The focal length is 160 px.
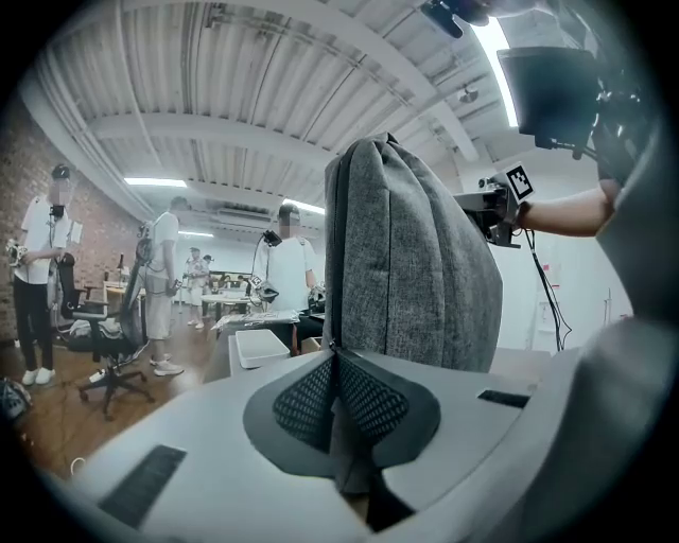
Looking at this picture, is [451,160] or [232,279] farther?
[232,279]

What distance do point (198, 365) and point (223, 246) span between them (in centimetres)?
368.1

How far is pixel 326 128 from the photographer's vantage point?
69.40 inches

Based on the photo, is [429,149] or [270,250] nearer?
[270,250]

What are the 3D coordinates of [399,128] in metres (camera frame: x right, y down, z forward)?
(0.812, -1.805, 1.621)

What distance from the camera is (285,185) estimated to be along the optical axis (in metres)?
3.036

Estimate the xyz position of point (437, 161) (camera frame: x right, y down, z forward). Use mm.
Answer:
(1775, -1871, 2254)

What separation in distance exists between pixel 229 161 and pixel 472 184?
3.846 m

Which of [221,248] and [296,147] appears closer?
[296,147]

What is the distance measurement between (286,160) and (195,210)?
2797 millimetres

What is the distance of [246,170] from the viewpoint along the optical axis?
2444mm

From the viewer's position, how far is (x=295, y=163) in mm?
2432

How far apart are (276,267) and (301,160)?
173.8cm

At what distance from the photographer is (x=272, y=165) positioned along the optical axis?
2.433 metres

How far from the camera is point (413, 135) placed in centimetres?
179.4

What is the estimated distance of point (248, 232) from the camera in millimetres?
4579

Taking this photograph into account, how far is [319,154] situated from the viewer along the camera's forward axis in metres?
2.083
